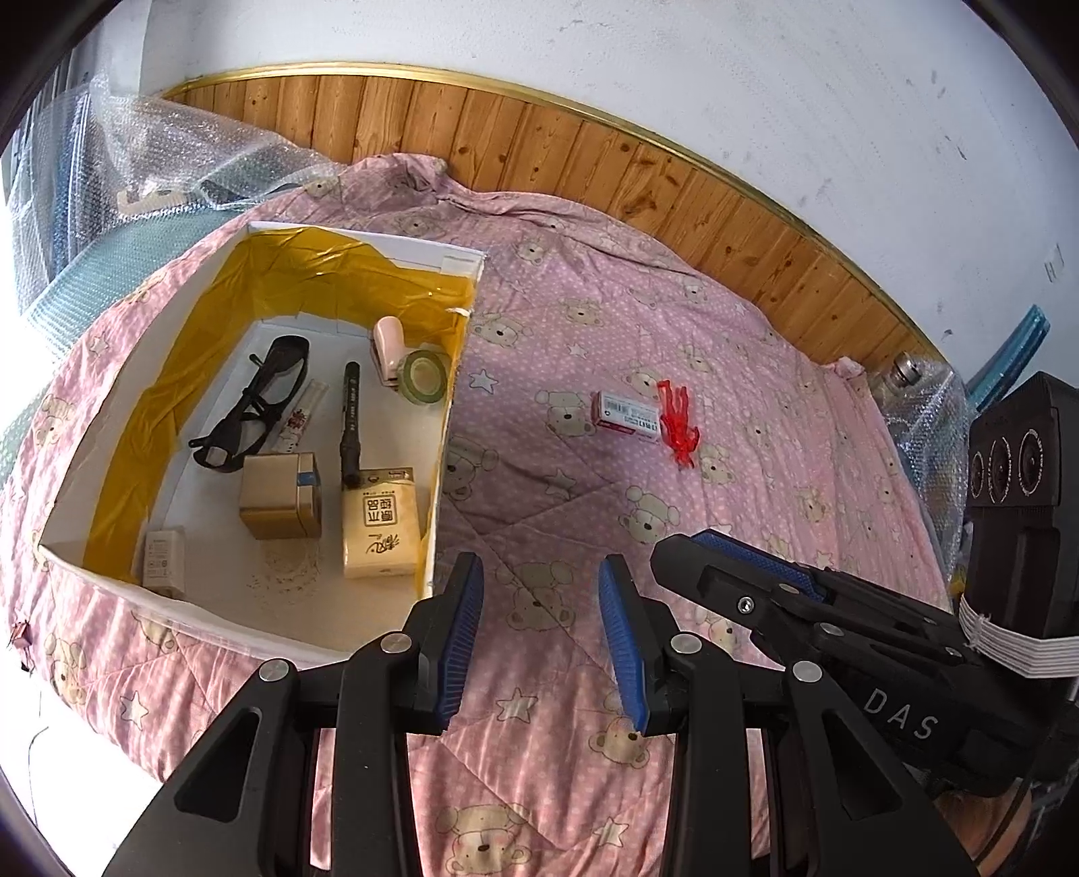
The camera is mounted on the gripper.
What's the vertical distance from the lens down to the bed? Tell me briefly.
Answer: It's 28 cm up.
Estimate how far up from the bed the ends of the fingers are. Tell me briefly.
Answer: The drop is 16 cm.
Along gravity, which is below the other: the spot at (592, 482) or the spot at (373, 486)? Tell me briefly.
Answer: The spot at (592, 482) is lower.
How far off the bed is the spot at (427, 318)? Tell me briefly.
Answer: Its height is 4 cm.
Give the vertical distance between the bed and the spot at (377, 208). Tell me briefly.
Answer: It's 2 cm up.
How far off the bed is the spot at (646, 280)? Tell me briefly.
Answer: Its height is 2 cm.
